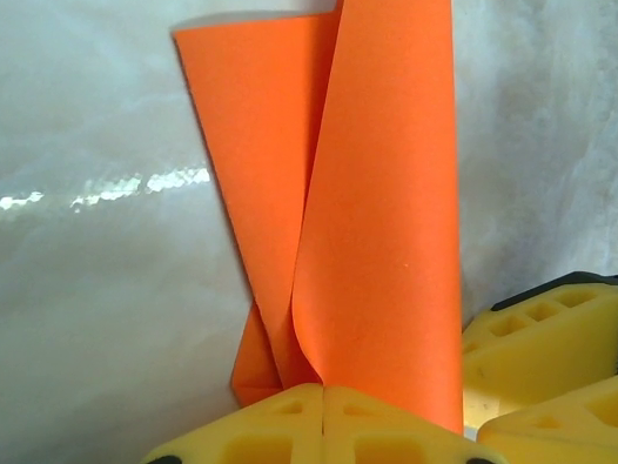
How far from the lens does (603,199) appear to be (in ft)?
0.80

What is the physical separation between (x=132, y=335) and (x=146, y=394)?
0.01 meters

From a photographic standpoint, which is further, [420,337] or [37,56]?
[420,337]

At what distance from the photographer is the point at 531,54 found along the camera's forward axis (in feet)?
0.55

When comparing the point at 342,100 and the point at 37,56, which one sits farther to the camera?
the point at 342,100

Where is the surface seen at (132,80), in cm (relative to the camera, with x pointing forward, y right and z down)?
(7.0, -2.7, -2.3)

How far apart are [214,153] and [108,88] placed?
0.02 metres

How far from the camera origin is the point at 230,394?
0.285 feet

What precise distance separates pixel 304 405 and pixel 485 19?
0.13 meters

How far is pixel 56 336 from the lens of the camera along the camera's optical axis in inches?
2.58

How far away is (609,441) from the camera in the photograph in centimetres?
7.7

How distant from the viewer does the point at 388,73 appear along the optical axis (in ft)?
0.29

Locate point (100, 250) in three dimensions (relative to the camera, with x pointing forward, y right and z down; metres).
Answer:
(0.069, -0.031, 0.003)

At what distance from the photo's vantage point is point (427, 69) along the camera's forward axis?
0.09m

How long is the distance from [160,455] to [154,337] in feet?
0.06

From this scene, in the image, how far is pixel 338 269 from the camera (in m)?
0.09

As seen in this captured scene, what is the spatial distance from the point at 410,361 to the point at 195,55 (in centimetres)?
6.9

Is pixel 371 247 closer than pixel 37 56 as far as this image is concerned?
No

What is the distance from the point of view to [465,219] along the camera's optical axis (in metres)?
0.14

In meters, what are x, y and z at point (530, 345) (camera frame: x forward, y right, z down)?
(0.122, 0.060, 0.031)

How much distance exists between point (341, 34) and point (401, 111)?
1.8 centimetres
